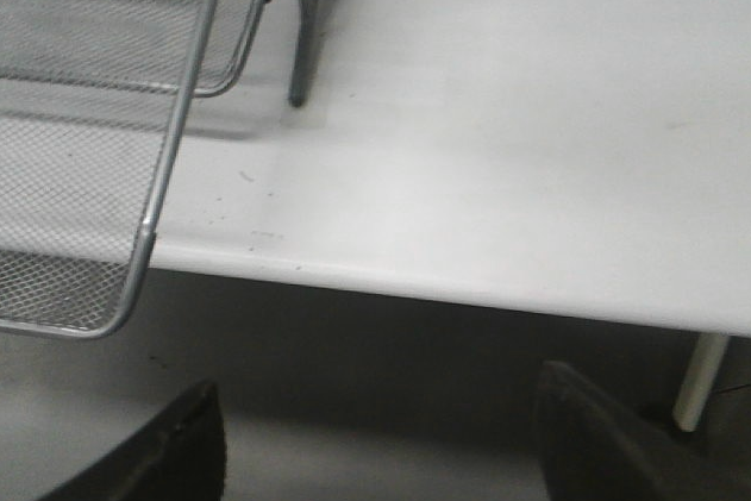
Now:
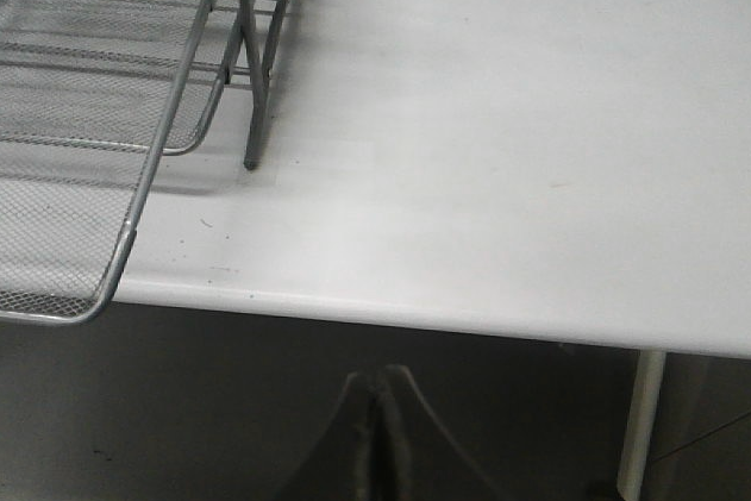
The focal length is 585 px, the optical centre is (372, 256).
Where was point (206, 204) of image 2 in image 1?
[245, 151]
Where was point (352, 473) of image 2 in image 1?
on the gripper
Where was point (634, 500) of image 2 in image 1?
[691, 429]
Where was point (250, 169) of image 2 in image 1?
[296, 106]
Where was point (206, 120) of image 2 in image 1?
[241, 54]
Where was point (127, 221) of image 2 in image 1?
[145, 220]
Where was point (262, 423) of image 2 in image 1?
[310, 335]
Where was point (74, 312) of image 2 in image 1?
[91, 323]
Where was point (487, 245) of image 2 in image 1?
[580, 208]
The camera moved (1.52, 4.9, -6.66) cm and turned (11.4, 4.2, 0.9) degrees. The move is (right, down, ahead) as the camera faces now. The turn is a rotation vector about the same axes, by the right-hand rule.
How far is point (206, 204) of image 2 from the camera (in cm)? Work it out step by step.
Same point in image 1: (245, 151)
Lens distortion: small
Without the rotation = (245, 151) rotated by (-11.4, -4.2, -0.9) degrees = (201, 270)
Parallax in y = 270 - 204 = 66 px
Pixels from centre = 270 - 256 = 14 px
Depth = (focal length * move down - pixels from centre * move ahead) / parallax = (585 * 4.9 - 14 * (-6.66)) / 66 = (2866.5 - (-93.24)) / 66 = 2959.74 / 66 = 44.8 cm
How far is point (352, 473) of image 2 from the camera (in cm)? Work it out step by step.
Same point in image 1: it moves with the camera, so can't triangulate
Depth by eye ≈ 7.7 cm
